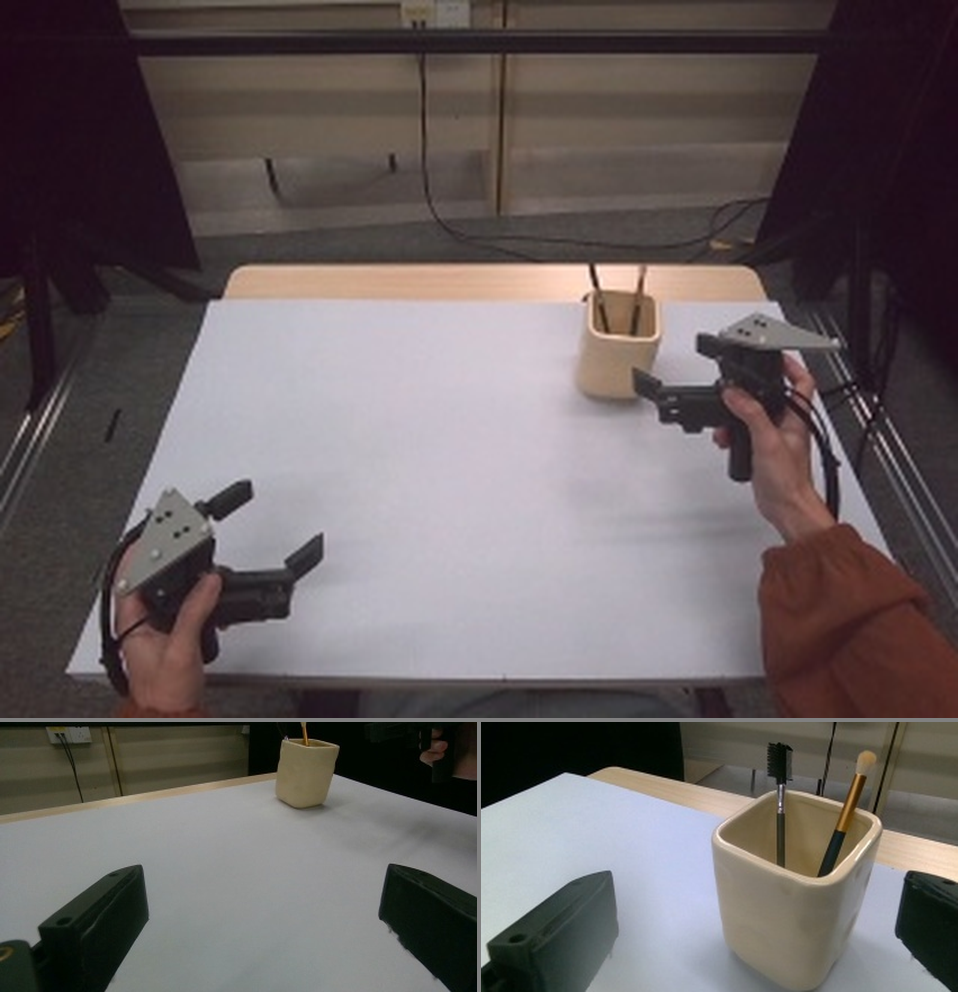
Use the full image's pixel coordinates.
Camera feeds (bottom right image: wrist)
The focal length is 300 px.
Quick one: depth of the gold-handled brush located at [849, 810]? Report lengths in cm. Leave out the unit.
18.0
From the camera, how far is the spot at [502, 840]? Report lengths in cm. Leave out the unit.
40.9
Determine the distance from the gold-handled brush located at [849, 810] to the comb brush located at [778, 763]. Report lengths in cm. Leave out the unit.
5.9
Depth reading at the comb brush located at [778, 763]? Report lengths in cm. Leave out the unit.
20.7
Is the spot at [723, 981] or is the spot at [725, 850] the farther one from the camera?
spot at [723, 981]
